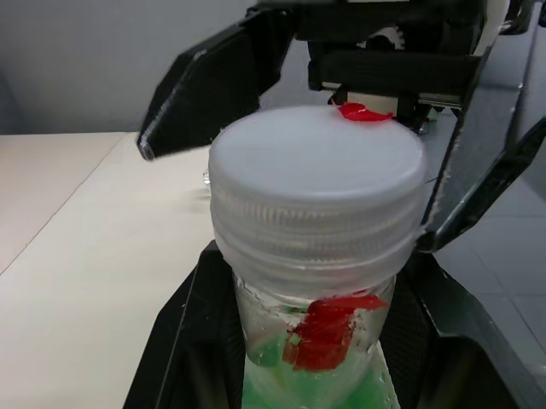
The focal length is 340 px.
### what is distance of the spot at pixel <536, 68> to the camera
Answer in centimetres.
Somewhere near 6.8 centimetres.

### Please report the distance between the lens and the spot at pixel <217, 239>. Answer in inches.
It's 2.4 inches away.

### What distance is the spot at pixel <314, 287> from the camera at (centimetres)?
It's about 5.4 centimetres away.

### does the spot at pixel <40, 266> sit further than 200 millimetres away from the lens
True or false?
True.

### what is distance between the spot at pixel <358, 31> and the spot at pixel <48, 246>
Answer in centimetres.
Straight line: 35.2 centimetres.

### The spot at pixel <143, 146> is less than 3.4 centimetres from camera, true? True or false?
False.

